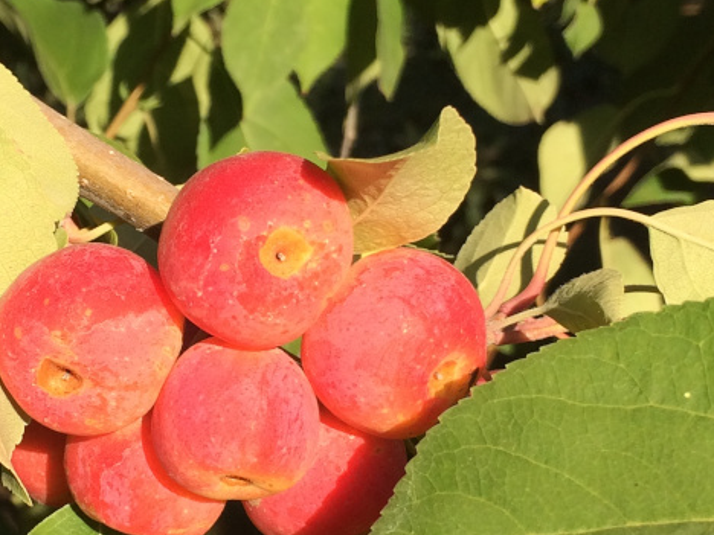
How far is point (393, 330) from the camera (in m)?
0.253
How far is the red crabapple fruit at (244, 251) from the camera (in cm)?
24.8
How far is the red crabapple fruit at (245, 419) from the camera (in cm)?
25.1
